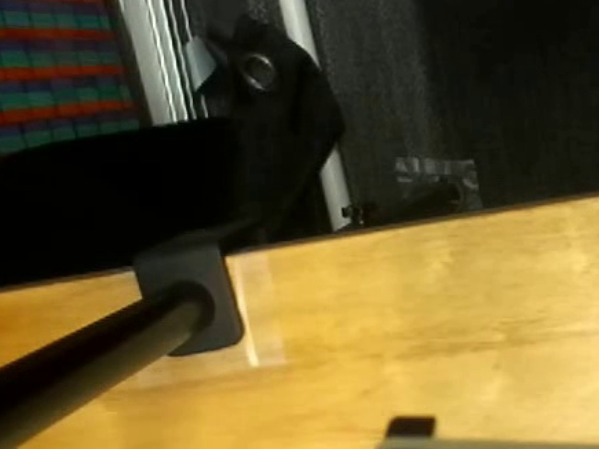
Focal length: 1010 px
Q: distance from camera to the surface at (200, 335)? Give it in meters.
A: Roughly 0.529 meters.
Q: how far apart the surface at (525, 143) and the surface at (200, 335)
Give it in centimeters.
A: Roughly 95.2 centimeters.
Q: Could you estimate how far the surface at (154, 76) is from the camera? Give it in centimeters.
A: Roughly 144.7 centimeters.
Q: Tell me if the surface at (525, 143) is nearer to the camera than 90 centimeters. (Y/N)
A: N.
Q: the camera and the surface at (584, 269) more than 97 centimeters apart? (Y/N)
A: N.
